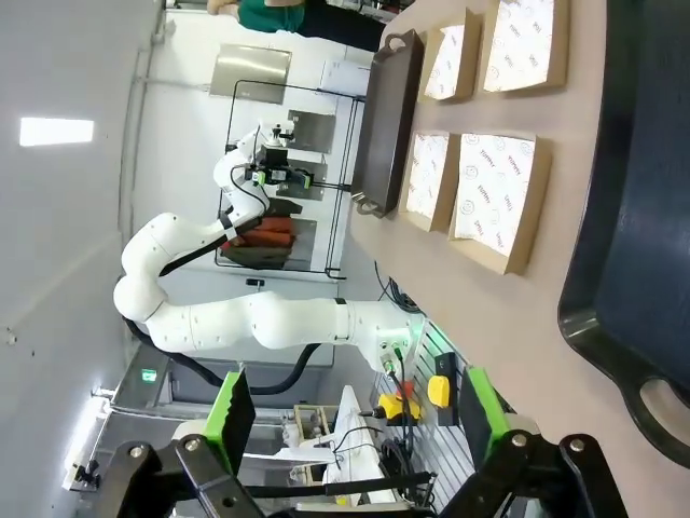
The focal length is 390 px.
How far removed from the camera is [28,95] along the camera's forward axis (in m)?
1.59

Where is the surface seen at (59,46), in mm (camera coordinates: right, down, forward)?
(-1896, -1464, 1776)

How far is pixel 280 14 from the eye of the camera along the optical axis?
7.434 feet

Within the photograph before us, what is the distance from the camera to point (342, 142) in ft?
13.75

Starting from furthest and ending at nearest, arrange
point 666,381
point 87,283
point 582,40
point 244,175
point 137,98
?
1. point 137,98
2. point 87,283
3. point 244,175
4. point 582,40
5. point 666,381

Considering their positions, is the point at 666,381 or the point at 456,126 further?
the point at 456,126

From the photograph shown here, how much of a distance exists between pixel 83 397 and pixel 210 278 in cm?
188.7

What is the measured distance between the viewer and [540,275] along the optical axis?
1.181ft

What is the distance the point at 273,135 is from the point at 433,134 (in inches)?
17.28

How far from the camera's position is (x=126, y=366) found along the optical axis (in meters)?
3.86

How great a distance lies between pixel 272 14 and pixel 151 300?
2329 millimetres

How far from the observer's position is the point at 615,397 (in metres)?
0.25

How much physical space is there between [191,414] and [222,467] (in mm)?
4131

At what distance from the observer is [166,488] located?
8.5 centimetres

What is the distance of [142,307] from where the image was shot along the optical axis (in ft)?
2.60

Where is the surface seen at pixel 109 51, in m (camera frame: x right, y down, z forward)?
(-2.020, -1.849, 2.532)

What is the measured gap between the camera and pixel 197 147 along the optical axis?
12.707ft

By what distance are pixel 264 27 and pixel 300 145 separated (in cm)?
178.4

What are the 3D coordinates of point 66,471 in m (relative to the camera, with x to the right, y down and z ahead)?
(-2.241, 1.622, 2.243)

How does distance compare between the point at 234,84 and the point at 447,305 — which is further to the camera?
the point at 234,84

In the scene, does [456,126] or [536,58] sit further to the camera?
[456,126]

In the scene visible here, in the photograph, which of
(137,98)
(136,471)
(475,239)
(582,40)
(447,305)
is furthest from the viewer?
(137,98)

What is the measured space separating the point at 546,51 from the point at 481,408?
39.6cm
